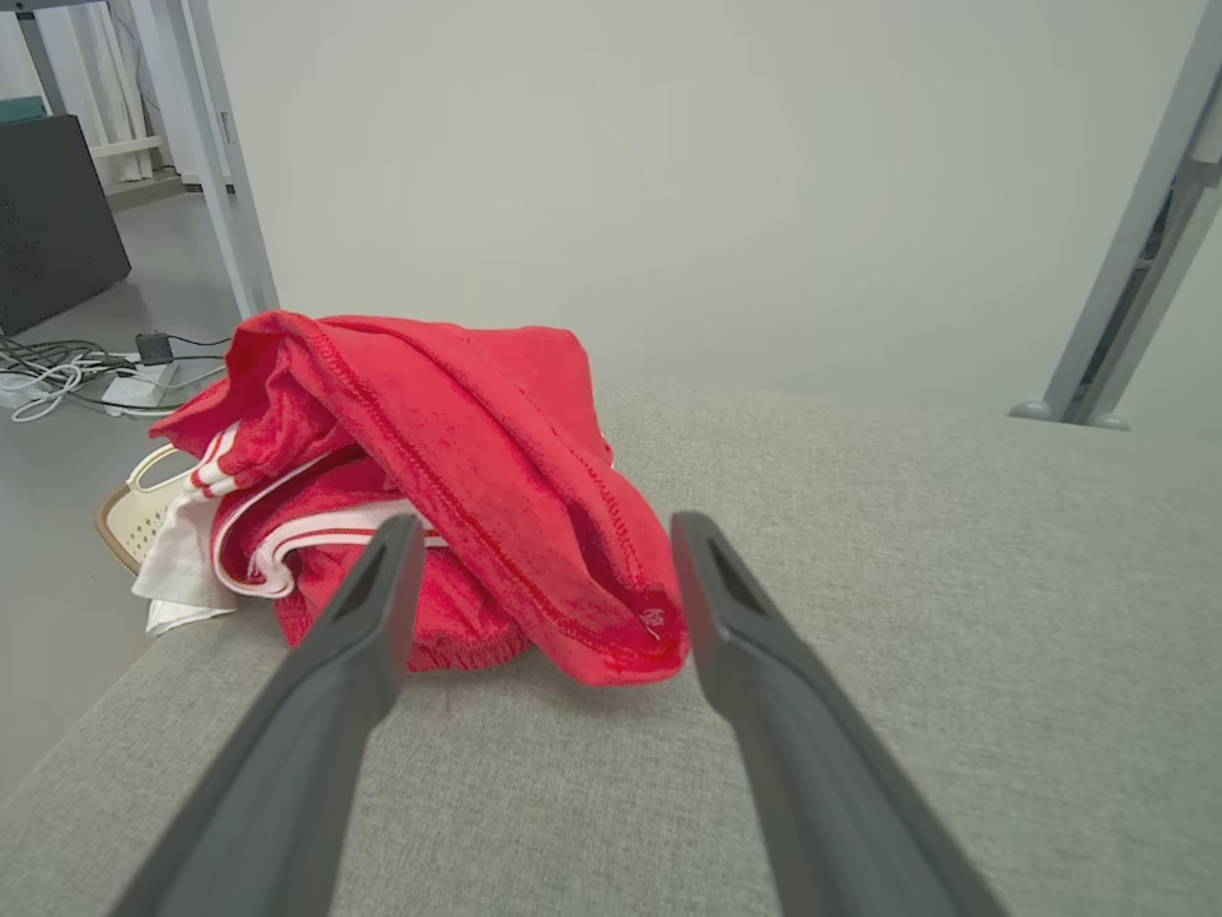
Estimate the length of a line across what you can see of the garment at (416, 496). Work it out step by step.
True span: about 16.8 cm
Endpoints: (189, 482), (652, 511)
Apparent span = sqrt((652 - 189)^2 + (511 - 482)^2) = 464 px
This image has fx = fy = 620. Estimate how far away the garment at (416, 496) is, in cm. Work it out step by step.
Distance = focal length * true span / apparent span = 620 * 16.8 / 464 = 22.4 cm
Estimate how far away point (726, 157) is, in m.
0.636
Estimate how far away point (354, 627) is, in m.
0.081
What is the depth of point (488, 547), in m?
0.200
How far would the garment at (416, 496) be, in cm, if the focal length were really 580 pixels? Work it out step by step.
Distance = focal length * true span / apparent span = 580 * 16.8 / 464 = 21.0 cm
